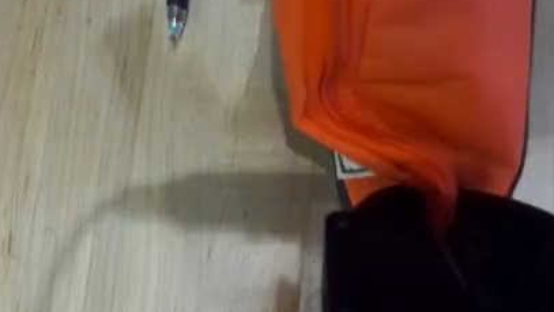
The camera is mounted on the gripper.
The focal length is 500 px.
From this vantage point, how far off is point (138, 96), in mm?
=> Approx. 265 mm.
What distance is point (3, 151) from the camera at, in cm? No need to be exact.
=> Approx. 26 cm.
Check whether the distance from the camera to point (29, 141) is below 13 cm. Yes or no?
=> No.
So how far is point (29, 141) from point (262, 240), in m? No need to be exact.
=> Approx. 0.13 m.
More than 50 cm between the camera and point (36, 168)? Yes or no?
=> No.
